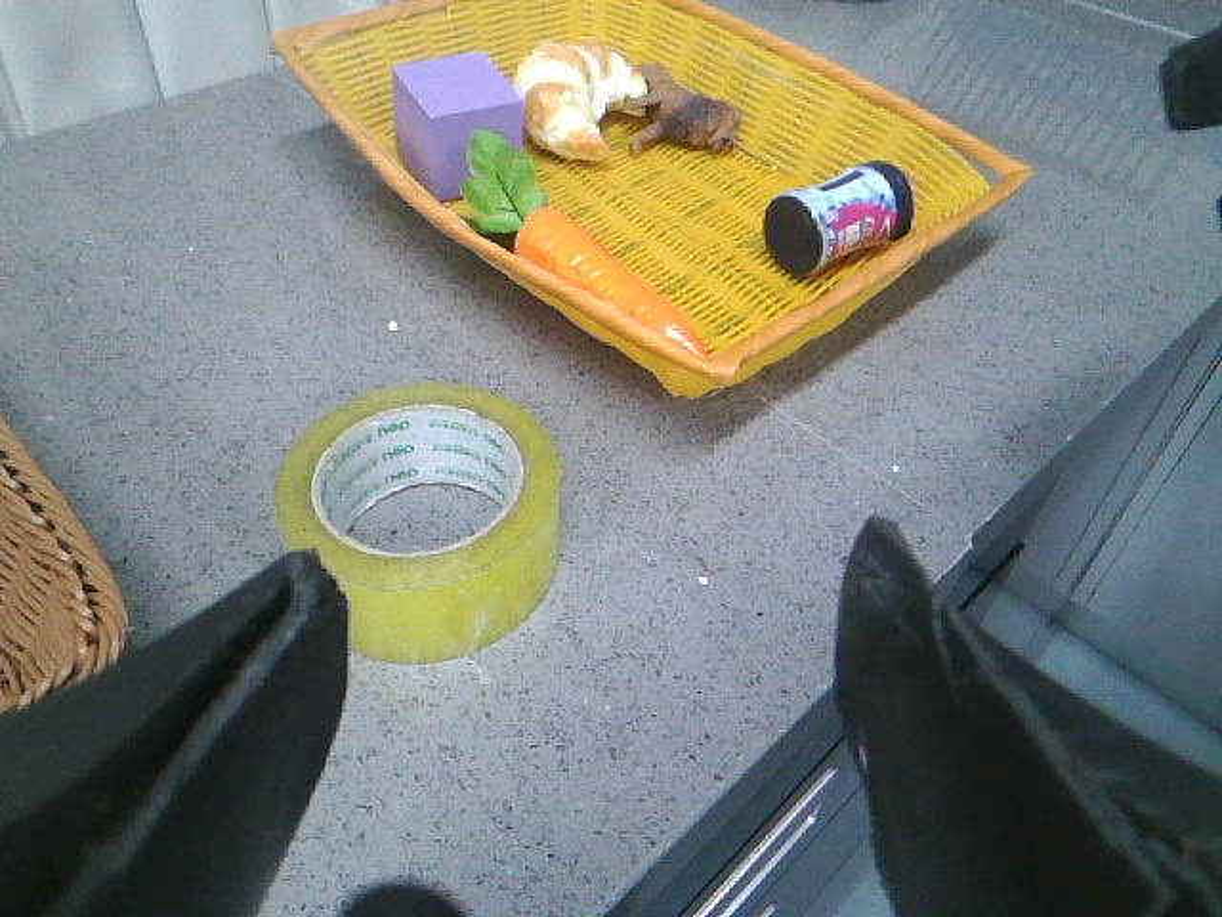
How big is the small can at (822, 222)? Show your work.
Real size ≈ 8.8 cm
Opposite edges: (767, 245), (910, 186)
Size in the image = sqrt((910 - 767)^2 + (245 - 186)^2) = 155 px
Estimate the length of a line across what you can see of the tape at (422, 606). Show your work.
Real size ≈ 11.7 cm
Opposite edges: (370, 396), (492, 640)
Size in the image = sqrt((492 - 370)^2 + (640 - 396)^2) = 273 px
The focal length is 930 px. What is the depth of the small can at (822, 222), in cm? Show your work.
Distance from the camera = focal length * real size / size in the image = 930 * 8.8 / 155 = 52.8 cm
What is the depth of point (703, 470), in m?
0.444
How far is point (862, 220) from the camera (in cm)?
52.9
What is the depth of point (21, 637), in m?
0.336
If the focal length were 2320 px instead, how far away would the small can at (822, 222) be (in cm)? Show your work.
Distance from the camera = focal length * real size / size in the image = 2320 * 8.8 / 155 = 131.7 cm
